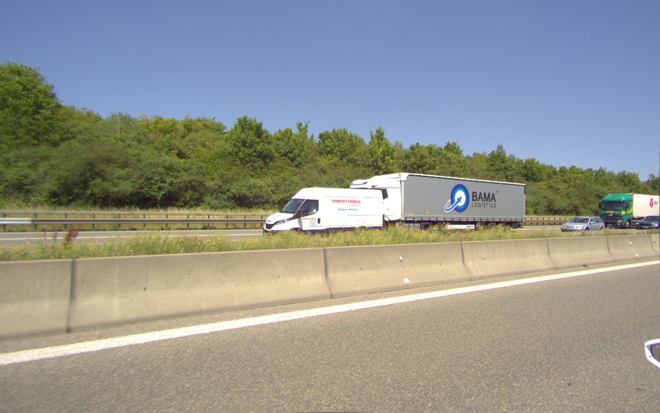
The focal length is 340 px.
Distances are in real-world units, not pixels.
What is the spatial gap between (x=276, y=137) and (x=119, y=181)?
21.6 meters

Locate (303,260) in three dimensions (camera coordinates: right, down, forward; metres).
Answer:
(-0.48, 0.82, 5.65)

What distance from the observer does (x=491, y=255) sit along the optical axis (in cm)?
816

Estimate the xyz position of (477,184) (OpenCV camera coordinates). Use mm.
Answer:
(11282, -1819, 26351)

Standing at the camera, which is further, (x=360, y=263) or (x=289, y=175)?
(x=289, y=175)

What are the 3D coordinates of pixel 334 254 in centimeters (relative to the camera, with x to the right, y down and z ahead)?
(3, 77, 598)

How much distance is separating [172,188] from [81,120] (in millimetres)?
15210

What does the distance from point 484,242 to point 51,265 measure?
813cm

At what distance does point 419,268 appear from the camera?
270 inches

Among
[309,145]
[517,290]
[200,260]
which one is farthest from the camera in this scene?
[309,145]

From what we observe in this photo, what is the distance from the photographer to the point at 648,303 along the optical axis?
5.75 meters

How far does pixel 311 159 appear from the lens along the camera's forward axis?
150ft

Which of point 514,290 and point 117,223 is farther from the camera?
point 117,223

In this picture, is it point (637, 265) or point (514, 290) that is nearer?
point (514, 290)

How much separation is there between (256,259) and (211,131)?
134ft

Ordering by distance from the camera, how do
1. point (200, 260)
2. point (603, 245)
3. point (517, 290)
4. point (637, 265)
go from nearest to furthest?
point (200, 260) → point (517, 290) → point (637, 265) → point (603, 245)

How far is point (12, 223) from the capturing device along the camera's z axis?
69.0ft

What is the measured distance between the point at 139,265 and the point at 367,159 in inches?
1941

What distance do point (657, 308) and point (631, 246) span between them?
346 inches

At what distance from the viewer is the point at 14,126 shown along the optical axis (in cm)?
3116

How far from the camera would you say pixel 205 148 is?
128 ft

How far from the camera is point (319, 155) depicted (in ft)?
157

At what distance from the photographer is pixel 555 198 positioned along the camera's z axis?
64.0m
